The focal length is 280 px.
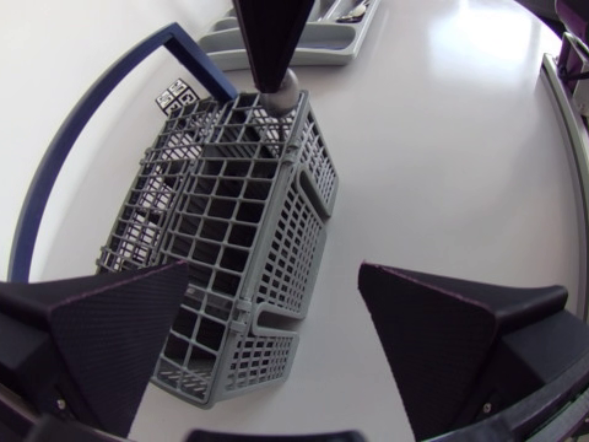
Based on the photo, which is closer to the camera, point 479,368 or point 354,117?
point 479,368

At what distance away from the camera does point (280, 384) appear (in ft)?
0.726

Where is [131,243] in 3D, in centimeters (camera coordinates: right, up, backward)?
(-12.4, -1.9, -18.7)

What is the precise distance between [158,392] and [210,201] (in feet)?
0.816

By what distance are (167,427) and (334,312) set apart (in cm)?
23.6

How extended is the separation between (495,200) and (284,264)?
0.687 ft

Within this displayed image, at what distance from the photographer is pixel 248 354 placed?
6.16 inches

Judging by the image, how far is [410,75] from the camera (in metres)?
0.313

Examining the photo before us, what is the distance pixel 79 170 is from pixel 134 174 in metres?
0.263

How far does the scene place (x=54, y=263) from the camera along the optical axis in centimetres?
44.6

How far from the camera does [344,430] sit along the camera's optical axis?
18.6cm

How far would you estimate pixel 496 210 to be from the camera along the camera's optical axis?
21.5 centimetres

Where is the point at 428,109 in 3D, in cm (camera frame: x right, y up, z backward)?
(16.2, 12.7, -28.4)

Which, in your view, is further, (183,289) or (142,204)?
(142,204)

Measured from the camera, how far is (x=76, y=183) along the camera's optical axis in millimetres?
530

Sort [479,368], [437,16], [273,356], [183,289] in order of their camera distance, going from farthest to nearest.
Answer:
1. [437,16]
2. [273,356]
3. [183,289]
4. [479,368]

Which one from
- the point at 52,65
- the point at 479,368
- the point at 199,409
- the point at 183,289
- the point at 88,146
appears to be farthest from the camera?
the point at 88,146

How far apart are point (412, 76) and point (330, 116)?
12.9 centimetres

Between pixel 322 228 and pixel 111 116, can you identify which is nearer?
pixel 322 228

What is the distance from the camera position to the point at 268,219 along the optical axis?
0.155 m

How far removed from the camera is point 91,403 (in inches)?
1.54

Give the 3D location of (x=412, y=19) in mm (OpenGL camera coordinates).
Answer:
(219, 349, -364)

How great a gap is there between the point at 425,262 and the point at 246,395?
0.205 metres
